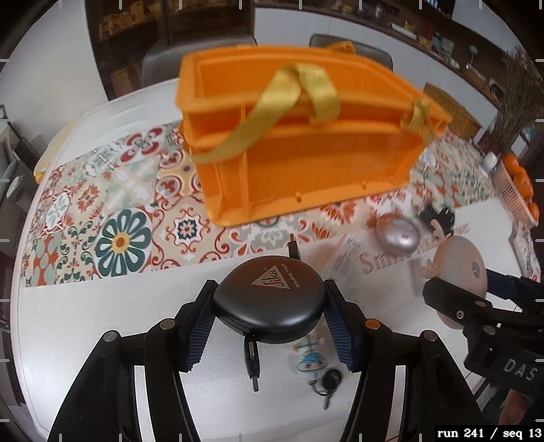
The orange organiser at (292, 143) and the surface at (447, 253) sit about 15 cm from each other.
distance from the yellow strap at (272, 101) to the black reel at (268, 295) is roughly 11 cm
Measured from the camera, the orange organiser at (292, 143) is 16 cm away.
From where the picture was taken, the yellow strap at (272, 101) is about 10 cm away.
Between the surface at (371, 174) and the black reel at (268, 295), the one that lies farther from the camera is the surface at (371, 174).
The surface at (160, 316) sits 18 cm from the camera.
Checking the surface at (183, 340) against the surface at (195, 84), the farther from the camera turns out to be the surface at (195, 84).
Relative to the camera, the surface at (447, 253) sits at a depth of 11 cm.
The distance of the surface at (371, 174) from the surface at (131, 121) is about 48 cm.
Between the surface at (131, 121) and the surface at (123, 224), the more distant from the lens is the surface at (131, 121).
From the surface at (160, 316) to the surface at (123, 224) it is 13 cm.
